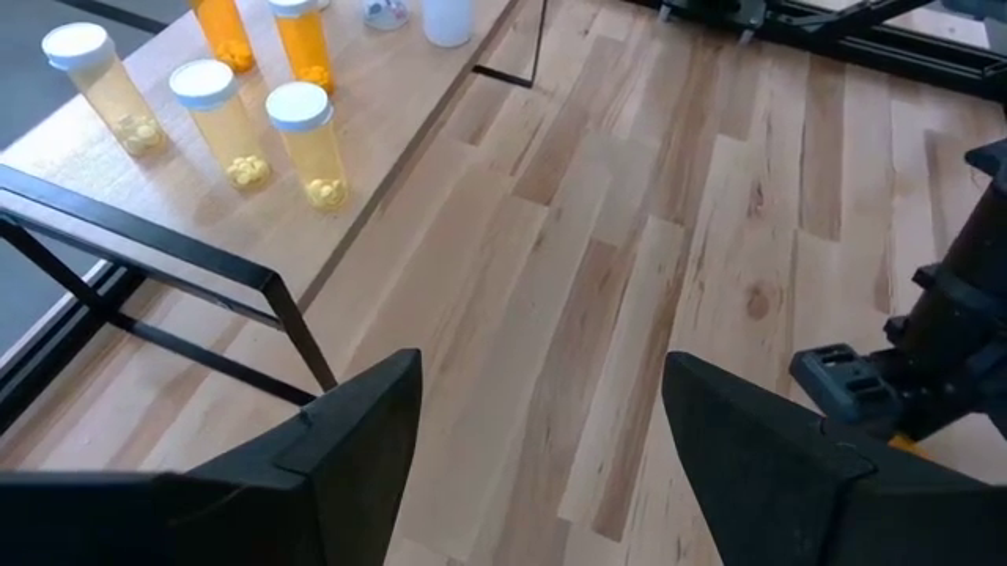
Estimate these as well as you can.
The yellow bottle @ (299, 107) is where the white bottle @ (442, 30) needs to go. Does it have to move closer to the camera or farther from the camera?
closer
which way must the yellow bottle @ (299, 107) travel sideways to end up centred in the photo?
right
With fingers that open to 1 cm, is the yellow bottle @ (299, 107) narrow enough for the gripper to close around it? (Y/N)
N
